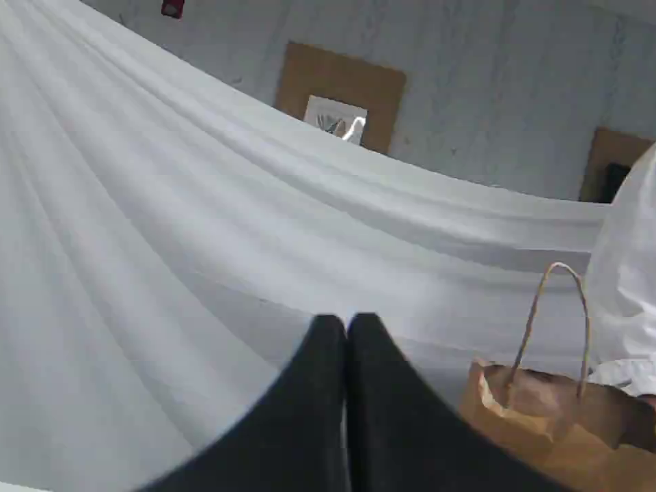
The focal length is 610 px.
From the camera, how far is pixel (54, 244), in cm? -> 117.1
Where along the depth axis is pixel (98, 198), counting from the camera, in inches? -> 46.9
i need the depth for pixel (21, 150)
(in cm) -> 114.6
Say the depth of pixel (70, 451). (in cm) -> 118.0
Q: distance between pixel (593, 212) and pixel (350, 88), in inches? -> 98.6
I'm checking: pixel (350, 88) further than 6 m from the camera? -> No
